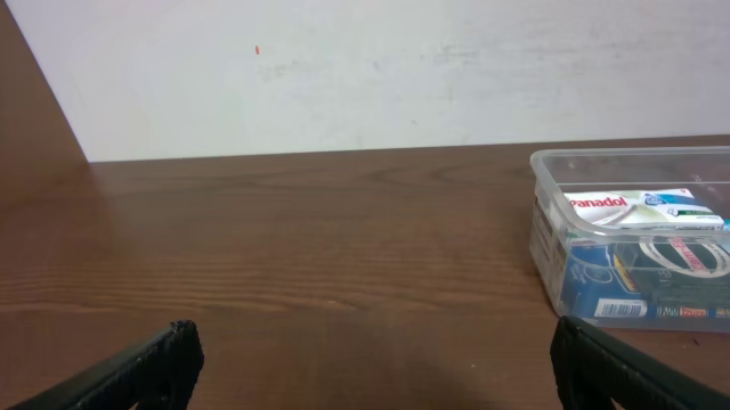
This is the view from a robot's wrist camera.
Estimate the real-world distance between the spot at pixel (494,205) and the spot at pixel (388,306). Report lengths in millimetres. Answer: Approx. 206 mm.
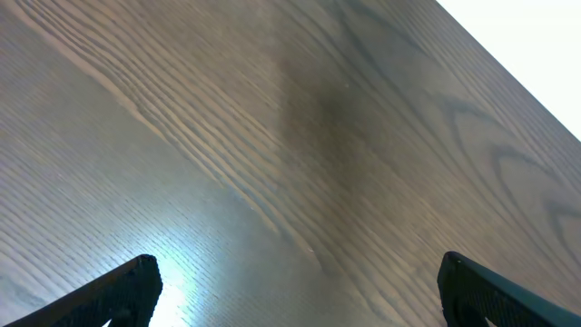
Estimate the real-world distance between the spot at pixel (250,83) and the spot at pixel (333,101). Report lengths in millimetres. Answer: Approx. 99 mm.
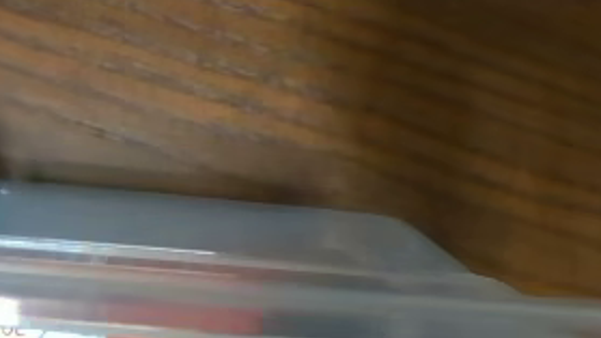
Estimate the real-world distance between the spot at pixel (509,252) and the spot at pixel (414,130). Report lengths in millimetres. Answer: Approx. 40 mm.
